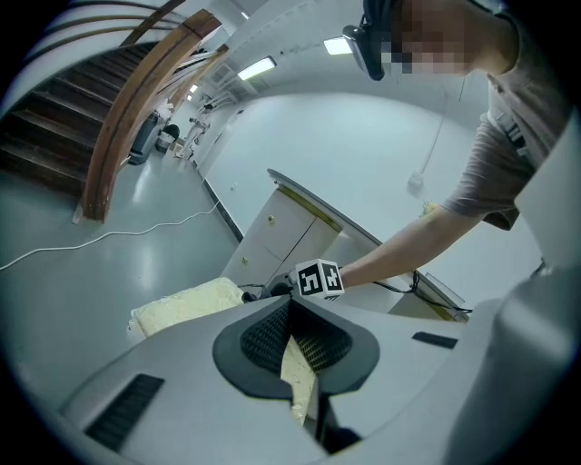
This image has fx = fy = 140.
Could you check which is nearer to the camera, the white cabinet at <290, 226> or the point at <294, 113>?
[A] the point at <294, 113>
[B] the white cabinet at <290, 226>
[B] the white cabinet at <290, 226>
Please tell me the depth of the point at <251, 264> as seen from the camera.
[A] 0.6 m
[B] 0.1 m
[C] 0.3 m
[A] 0.6 m
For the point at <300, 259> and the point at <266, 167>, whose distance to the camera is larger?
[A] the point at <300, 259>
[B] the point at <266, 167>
[B] the point at <266, 167>
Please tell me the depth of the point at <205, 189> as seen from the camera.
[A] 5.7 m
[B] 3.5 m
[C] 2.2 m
[C] 2.2 m
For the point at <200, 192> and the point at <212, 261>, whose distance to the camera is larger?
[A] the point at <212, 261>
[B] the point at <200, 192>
[B] the point at <200, 192>
